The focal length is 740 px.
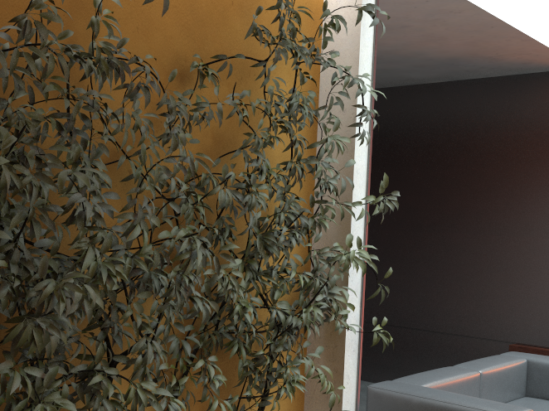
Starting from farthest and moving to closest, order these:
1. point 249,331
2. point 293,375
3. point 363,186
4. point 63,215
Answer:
point 363,186 → point 249,331 → point 293,375 → point 63,215

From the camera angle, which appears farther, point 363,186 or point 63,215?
point 363,186

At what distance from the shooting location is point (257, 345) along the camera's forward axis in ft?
11.7

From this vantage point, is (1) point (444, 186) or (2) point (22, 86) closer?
(2) point (22, 86)

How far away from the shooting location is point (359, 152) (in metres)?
3.74

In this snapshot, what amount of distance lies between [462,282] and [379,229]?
1064mm

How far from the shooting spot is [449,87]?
6949 millimetres

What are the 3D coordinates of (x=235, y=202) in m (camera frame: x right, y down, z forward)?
(-0.18, -0.01, 3.44)

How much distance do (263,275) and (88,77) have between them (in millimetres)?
1150

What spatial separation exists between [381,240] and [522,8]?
2.89 m

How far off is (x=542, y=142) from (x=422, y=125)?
1.24 meters

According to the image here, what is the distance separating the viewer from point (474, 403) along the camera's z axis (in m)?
3.74

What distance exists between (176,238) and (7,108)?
0.67m

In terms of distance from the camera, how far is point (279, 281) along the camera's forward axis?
3437 millimetres

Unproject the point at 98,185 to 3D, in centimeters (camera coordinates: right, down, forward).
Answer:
(-57, -6, 244)

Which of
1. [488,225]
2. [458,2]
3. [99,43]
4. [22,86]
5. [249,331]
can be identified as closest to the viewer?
[22,86]

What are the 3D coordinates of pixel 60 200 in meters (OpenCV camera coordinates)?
(-0.79, -0.02, 2.78)

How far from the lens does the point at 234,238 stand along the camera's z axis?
3.20 m

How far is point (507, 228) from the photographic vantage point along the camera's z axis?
255 inches

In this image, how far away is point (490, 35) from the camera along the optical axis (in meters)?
5.30

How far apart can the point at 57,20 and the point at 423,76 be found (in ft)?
16.3

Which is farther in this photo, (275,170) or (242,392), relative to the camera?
(275,170)

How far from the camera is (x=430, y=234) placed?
6.99 m
